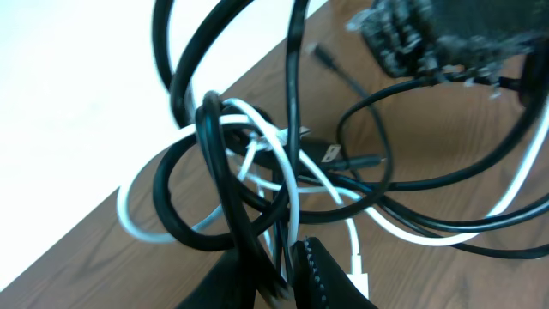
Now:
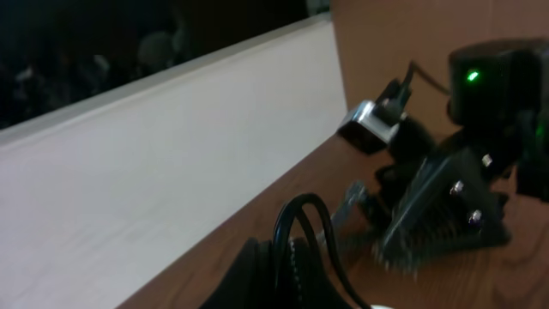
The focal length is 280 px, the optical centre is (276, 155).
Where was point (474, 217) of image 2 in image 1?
out of view
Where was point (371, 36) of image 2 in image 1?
out of view
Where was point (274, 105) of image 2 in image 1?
out of view
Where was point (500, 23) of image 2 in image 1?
out of view
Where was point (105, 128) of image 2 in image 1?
out of view
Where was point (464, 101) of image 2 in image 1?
moved
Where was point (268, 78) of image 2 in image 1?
out of view
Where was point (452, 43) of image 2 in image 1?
out of view
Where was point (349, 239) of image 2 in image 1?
moved
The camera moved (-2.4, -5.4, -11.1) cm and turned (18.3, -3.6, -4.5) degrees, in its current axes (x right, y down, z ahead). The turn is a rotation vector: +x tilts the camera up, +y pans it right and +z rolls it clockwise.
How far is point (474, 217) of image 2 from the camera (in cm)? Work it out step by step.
In image 1: out of view, so can't triangulate
Depth by eye ≈ 17.2 cm
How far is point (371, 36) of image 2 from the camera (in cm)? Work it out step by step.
In image 1: out of view, so can't triangulate
Depth by eye ≈ 82.2 cm
